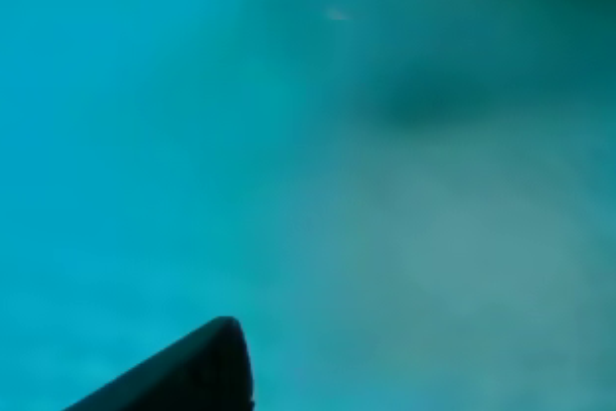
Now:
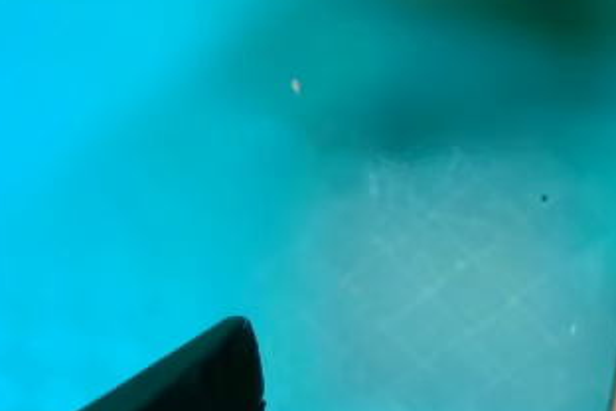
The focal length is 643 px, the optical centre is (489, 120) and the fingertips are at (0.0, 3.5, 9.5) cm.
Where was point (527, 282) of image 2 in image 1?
[551, 254]
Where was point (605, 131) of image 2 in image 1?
out of view
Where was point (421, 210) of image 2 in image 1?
[444, 177]
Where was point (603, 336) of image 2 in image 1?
out of view
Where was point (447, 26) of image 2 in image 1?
out of view
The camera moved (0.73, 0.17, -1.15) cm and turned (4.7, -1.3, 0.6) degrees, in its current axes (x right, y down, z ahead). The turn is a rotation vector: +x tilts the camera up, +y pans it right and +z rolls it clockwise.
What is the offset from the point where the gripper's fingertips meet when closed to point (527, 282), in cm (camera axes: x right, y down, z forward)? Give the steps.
Same point in image 1: (551, 254)
Lens distortion: small
Without the rotation = (551, 254) rotated by (-4.7, 1.3, -0.6) degrees = (569, 310)
Parallax in x = 569 - 527 = 42 px
Pixels from centre = 569 - 489 = 80 px
Depth = (focal length × move right - pixels from centre × move ahead) / parallax = (643 × 0.73 - 80 × (-1.15)) / 42 = (469.39 - (-92)) / 42 = 561.39 / 42 = 13.4 cm
Right of the camera = (x - centre x) × depth / focal length = (527 - 489) × 13.4 / 643 = 0.8 cm
Down from the camera = (y - centre y) × depth / focal length = (282 - 120) × 13.4 / 643 = 3.4 cm
From the fingertips = (right, down, depth) - fingertips = (0.8, 3.4, 13.4) - (0.0, 3.5, 9.5) = (0.8, -0.1, 3.9) cm
Is that point where the fingertips would close? no
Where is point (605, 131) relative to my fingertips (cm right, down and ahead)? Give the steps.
Same point in image 1: out of view, so can't triangulate
Depth by eye ≈ 12.2 cm
Right of the camera = (x - centre x) × depth / focal length = (605 - 489) × 12.2 / 643 = 2.2 cm
Down from the camera = (y - centre y) × depth / focal length = (131 - 120) × 12.2 / 643 = 0.2 cm
From the fingertips = (right, down, depth) - fingertips = (2.2, 0.2, 12.2) - (0.0, 3.5, 9.5) = (2.2, -3.3, 2.7) cm
Is that point where the fingertips would close? no
